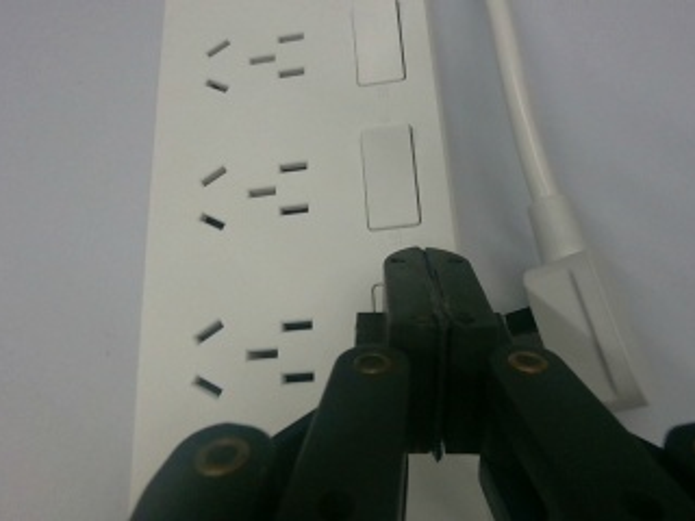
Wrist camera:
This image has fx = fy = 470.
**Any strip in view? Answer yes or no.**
Yes

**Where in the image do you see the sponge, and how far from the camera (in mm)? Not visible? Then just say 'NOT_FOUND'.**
NOT_FOUND

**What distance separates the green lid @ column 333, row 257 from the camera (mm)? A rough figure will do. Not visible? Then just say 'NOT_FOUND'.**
NOT_FOUND

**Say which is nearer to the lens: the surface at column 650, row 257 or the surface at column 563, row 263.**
The surface at column 563, row 263

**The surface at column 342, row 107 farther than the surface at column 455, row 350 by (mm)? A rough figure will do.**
~62 mm

